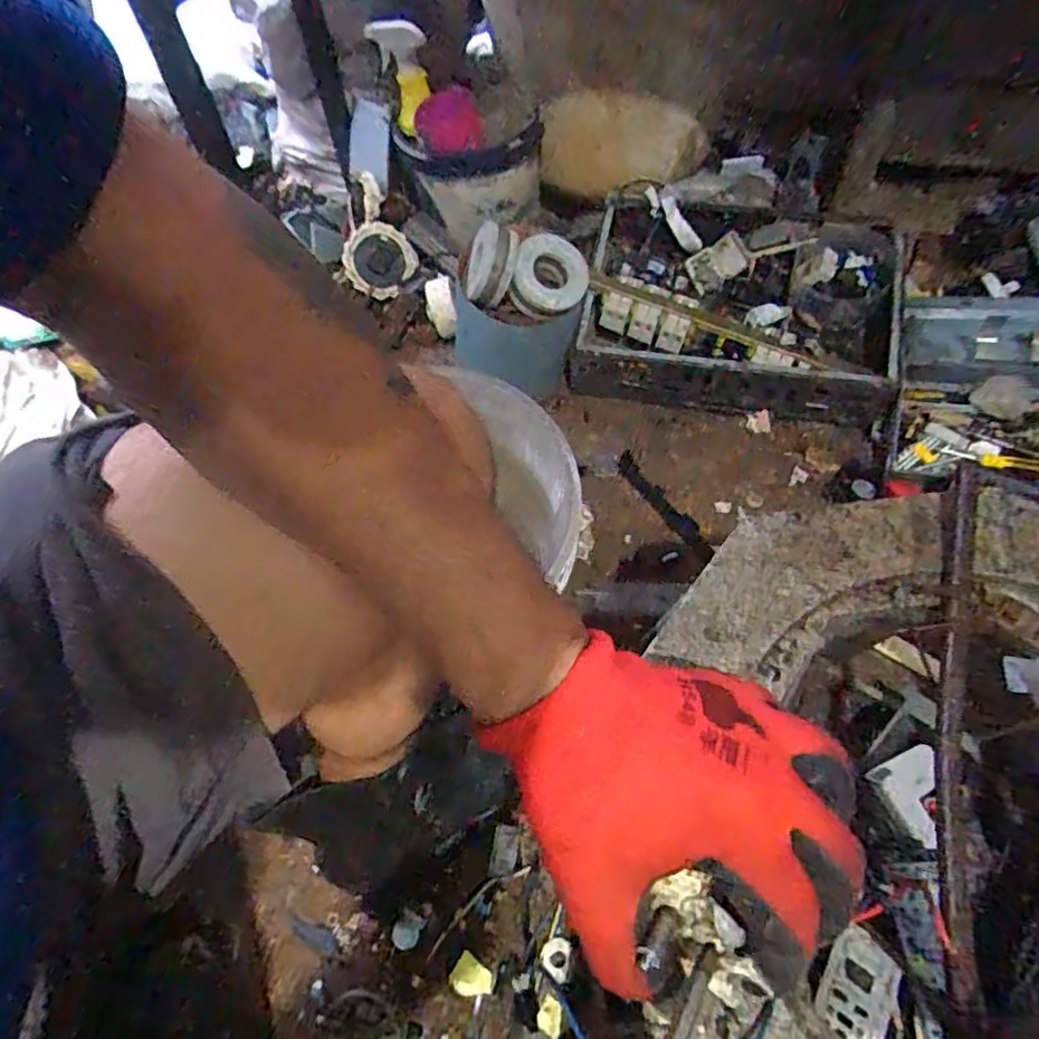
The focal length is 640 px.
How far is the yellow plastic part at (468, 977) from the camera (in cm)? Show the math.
Opposite edges: (469, 951), (469, 998)
Real size ≈ 4.2 cm
Apparent size = 998 - 951 = 47 px
Depth = focal length * real size / apparent size = 640 * 4.2 / 47 = 57.2 cm
